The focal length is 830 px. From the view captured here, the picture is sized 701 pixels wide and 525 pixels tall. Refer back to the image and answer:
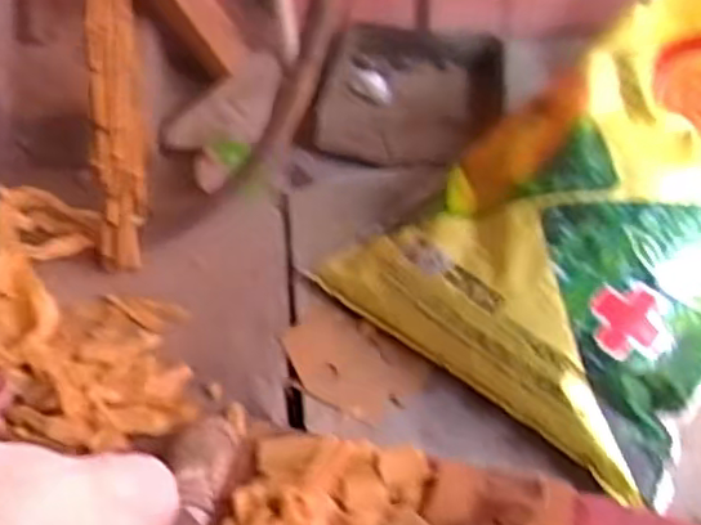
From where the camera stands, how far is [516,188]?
90.2 centimetres

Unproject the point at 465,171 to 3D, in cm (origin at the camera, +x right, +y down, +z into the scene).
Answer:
(13.9, -10.9, 99.9)

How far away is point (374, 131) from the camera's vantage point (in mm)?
1167

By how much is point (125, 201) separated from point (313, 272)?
245 millimetres

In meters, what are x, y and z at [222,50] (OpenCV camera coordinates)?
(-0.187, -0.310, 1.246)

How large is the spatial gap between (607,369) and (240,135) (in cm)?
61.1

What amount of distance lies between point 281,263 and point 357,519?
1.928ft

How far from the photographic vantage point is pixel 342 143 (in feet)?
3.945

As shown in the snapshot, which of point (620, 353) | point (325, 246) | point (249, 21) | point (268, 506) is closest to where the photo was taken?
point (268, 506)

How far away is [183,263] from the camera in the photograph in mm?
1103

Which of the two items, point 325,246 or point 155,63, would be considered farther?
point 155,63

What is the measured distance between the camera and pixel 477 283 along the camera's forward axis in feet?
2.949

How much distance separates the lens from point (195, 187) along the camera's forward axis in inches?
44.16

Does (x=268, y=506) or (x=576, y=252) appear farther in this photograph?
(x=576, y=252)

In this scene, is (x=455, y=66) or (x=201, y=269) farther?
(x=455, y=66)

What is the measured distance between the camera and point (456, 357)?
89.9cm

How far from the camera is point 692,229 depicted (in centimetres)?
82.9

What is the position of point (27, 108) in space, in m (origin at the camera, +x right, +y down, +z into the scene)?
(-0.428, -0.203, 1.132)

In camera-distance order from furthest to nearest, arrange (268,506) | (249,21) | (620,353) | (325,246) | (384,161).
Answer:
(249,21) > (384,161) > (325,246) > (620,353) > (268,506)

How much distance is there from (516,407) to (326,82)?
1.851 feet

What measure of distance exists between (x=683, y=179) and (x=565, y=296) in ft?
0.560

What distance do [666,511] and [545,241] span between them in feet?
1.037

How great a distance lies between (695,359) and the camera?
85.0 cm
